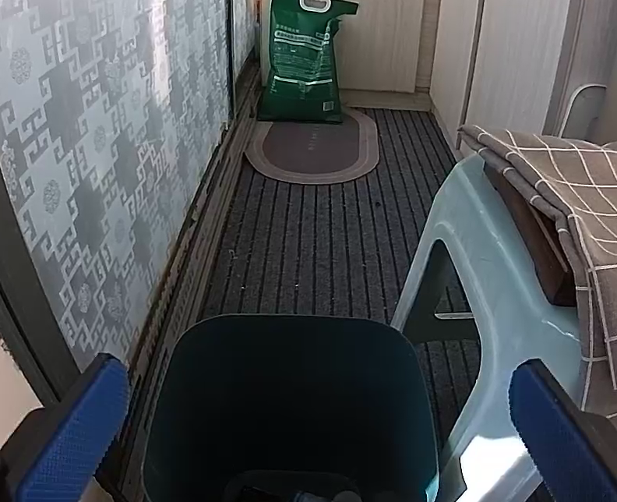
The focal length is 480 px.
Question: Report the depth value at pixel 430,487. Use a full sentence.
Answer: Along the camera's viewing axis, pixel 430,487 is 328 mm out.

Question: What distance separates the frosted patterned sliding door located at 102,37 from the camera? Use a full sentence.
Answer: As far as I can tell, the frosted patterned sliding door located at 102,37 is 419 mm from the camera.

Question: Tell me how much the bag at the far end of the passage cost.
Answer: Can't tell from the photo.

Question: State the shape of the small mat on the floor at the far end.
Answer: An elongated oval with rounded ends.

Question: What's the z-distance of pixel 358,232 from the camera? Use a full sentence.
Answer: In camera coordinates, pixel 358,232 has a depth of 1042 mm.

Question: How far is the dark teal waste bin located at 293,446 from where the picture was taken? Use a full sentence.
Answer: In camera coordinates, the dark teal waste bin located at 293,446 has a depth of 573 mm.

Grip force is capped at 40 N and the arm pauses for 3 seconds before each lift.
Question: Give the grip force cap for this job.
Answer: 40 N

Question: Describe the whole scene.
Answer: A narrow passage with a dark ribbed floor covering runs between a frosted patterned panel on the left and pale cabinet-like panels on the right. A dark open bin is in the foreground, with a pale blue plastic stool and a checked cloth to its right. A green bag with a white handle stands at the far end by a small mat, and two blue gripper pads show at the lower edges.

